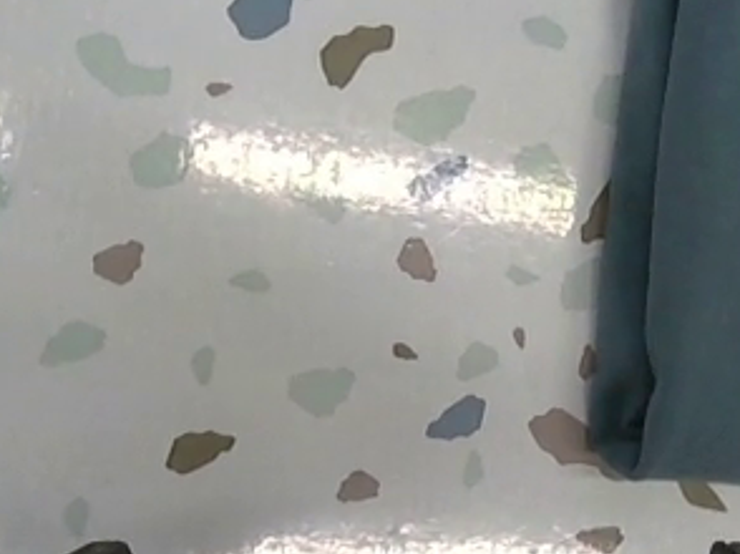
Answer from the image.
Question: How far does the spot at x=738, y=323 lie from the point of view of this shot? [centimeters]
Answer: Around 22.6 centimeters.

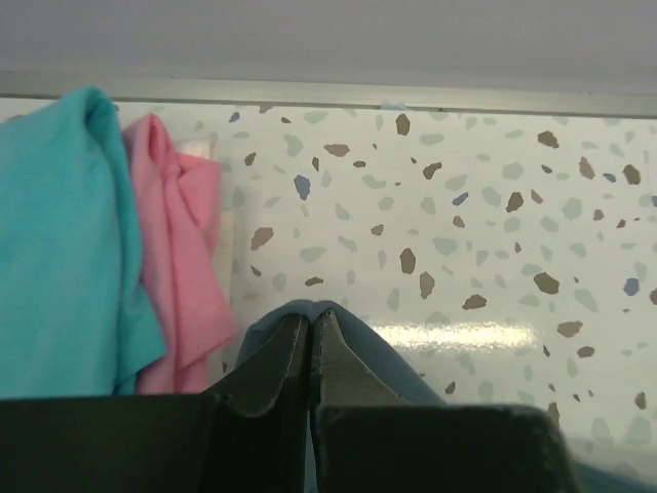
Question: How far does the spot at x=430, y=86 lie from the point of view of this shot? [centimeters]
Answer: Around 35.1 centimeters.

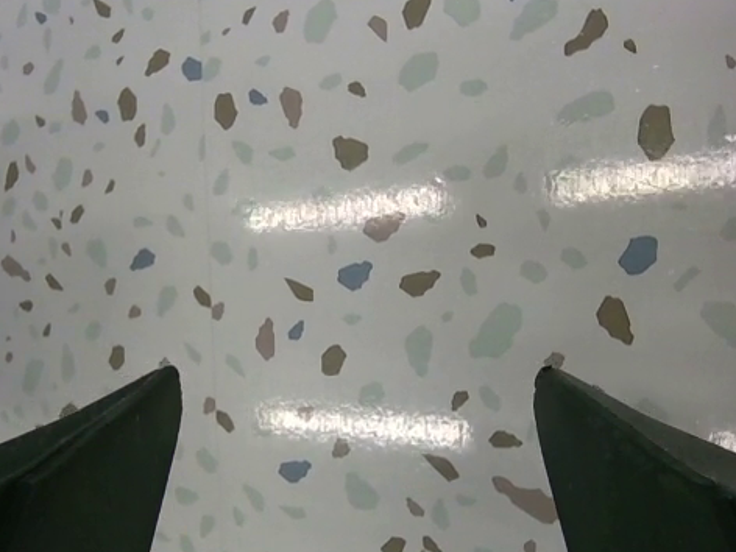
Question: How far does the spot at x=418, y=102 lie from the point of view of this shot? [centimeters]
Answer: Around 27.1 centimeters.

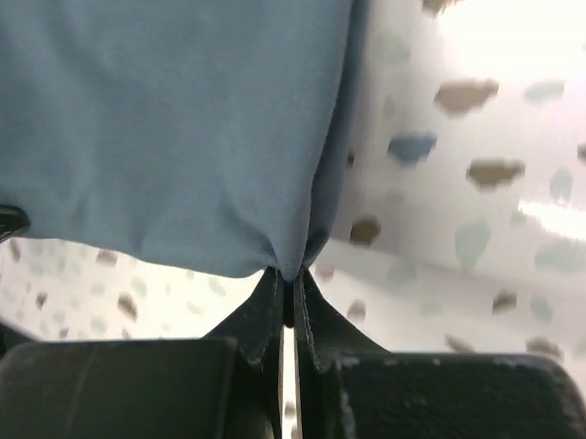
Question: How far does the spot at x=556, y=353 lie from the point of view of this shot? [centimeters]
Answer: Around 15.3 centimeters.

